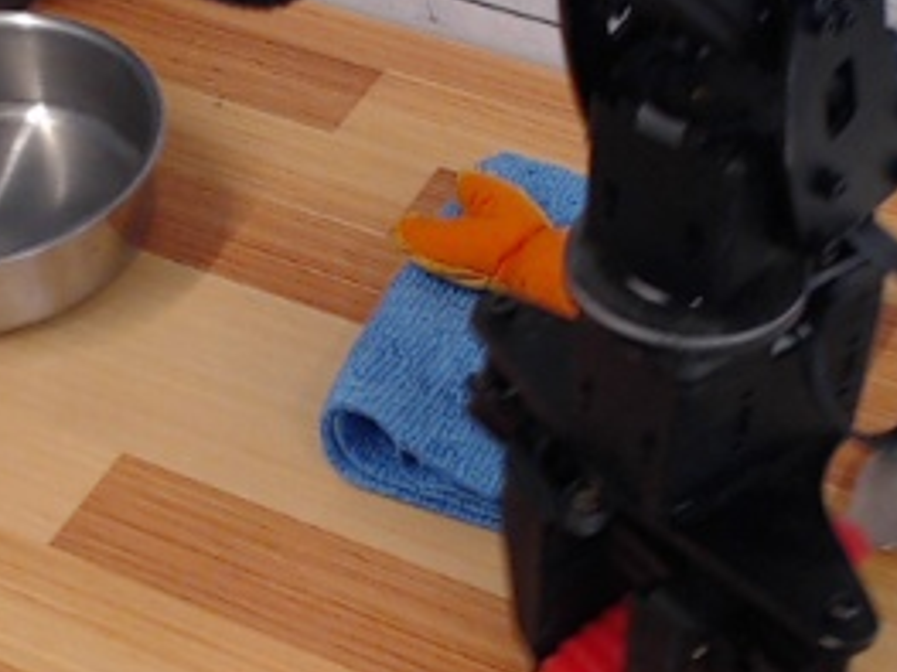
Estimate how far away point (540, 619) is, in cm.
40.8
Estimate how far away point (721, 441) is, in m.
0.351
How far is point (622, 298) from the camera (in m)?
0.331
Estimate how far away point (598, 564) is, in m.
0.408
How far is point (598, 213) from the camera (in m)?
0.332
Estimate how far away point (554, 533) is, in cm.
39.2
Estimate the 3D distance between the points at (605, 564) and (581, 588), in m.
0.007
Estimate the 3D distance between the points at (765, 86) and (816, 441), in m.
0.081
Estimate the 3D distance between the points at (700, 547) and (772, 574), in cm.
1.3
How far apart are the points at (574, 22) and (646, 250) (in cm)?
3.9
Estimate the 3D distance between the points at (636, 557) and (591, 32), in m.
0.108
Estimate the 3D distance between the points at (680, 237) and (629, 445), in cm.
4.9
